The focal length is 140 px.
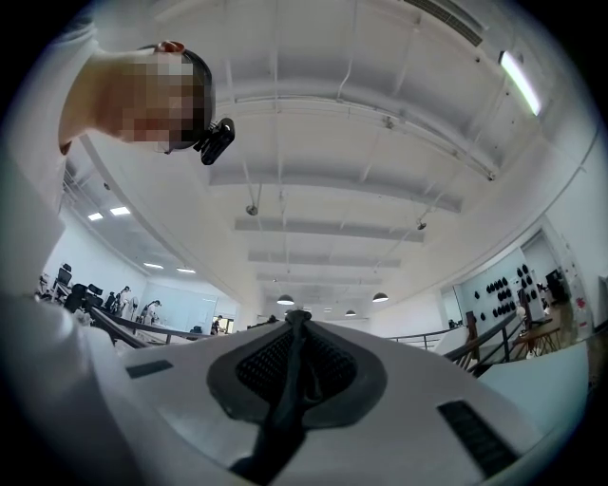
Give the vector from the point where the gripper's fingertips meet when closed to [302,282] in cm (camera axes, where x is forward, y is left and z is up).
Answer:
(574.0, 5.2, -135.7)

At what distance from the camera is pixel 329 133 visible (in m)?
1.722

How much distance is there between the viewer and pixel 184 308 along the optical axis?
4595 mm

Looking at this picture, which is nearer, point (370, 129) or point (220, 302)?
point (370, 129)

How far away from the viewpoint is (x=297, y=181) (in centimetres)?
237.1

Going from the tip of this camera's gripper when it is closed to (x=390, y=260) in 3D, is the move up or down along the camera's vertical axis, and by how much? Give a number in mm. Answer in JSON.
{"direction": "down", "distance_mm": 391}

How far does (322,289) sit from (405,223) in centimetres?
468.7

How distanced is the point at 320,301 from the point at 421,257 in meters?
4.994

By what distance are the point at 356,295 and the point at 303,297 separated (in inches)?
106.98

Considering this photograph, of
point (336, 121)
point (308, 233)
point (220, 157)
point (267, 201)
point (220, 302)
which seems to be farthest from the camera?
point (220, 302)

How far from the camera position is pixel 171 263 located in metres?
4.054

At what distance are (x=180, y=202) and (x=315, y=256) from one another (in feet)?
13.111

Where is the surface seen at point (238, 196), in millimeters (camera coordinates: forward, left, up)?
(2747, 1355, 1093)

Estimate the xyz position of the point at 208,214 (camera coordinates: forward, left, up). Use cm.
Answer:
(260.0, 196.1, 68.8)

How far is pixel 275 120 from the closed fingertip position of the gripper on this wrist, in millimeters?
2354

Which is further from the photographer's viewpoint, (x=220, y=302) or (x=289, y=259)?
(x=220, y=302)

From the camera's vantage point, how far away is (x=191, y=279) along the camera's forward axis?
468.5 cm

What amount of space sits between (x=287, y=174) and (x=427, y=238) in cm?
433.6

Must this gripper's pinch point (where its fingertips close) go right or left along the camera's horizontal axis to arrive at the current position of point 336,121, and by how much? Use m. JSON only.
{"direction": "right", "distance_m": 0.455}

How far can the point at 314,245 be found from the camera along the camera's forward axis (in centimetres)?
428.8

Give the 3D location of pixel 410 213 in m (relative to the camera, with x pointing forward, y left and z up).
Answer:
(2.979, -2.601, 0.861)

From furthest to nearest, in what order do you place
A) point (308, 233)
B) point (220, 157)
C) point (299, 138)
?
1. point (308, 233)
2. point (220, 157)
3. point (299, 138)

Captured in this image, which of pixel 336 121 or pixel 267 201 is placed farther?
pixel 267 201

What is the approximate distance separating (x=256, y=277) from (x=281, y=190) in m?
4.588

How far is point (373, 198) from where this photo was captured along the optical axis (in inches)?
99.74

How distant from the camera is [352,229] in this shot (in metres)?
3.661

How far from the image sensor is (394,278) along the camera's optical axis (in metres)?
5.155
